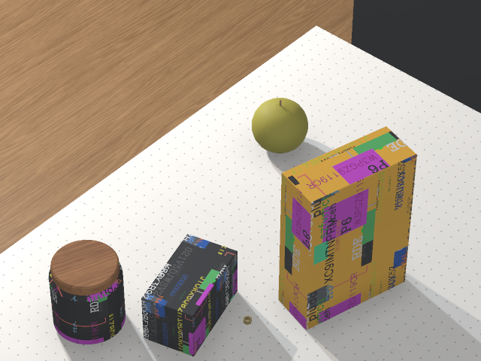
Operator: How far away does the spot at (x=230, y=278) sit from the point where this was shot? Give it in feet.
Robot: 6.9
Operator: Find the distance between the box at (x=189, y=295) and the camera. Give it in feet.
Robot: 6.7
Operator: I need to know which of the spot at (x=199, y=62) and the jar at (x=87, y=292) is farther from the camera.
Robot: spot at (x=199, y=62)
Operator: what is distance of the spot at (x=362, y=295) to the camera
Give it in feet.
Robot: 7.0
